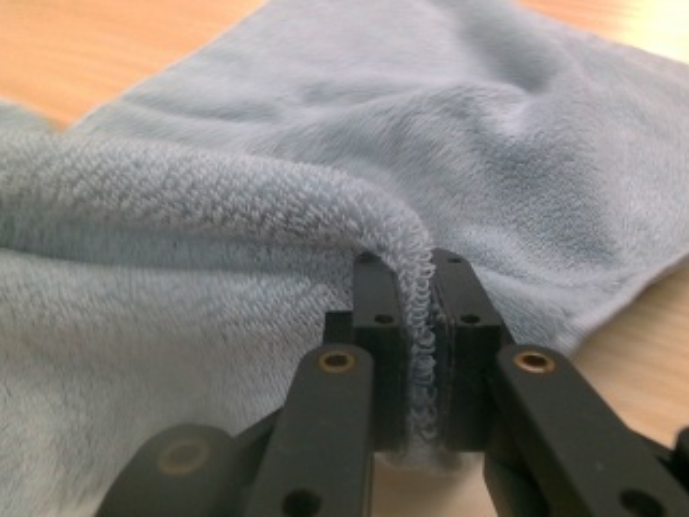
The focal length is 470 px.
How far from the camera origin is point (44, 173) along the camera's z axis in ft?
0.531

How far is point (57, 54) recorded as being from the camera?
0.323 m

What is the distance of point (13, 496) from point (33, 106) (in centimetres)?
23.5

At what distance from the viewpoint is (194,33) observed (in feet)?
1.068

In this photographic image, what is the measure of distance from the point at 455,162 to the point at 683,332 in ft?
0.354

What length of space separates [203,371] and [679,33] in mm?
316

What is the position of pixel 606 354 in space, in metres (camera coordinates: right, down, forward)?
(0.091, 0.033, 0.158)

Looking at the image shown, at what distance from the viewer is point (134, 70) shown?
0.996ft

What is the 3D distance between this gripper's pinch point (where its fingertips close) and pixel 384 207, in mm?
33

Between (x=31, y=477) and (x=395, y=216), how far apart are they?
0.135m

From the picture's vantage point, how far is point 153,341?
16.4cm

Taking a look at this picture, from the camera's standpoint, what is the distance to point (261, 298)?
156 mm

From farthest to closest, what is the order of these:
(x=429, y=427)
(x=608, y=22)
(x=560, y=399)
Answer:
(x=608, y=22) → (x=429, y=427) → (x=560, y=399)

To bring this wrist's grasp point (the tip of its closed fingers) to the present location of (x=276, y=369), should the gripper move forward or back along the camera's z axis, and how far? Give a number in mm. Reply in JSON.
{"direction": "forward", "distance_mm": 39}

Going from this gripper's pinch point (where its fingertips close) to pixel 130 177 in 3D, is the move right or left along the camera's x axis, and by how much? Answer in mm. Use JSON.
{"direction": "left", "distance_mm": 83}

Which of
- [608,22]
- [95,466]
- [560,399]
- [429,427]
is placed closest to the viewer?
[560,399]

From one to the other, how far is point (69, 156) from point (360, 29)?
0.630 ft

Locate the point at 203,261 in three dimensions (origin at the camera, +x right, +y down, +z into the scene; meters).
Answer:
(-0.048, 0.001, 0.164)

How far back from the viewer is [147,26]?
0.339 m

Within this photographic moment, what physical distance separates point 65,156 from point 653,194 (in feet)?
0.756

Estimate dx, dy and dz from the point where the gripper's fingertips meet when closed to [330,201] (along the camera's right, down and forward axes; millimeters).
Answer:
(-18, -23, 25)

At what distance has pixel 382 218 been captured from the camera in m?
0.133

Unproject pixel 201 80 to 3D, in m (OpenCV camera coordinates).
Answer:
(-0.085, -0.106, 0.281)

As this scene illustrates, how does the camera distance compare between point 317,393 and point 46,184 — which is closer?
point 317,393

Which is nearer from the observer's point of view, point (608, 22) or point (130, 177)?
point (130, 177)

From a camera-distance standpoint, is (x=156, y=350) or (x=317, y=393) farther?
(x=156, y=350)

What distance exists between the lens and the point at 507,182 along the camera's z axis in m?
0.196
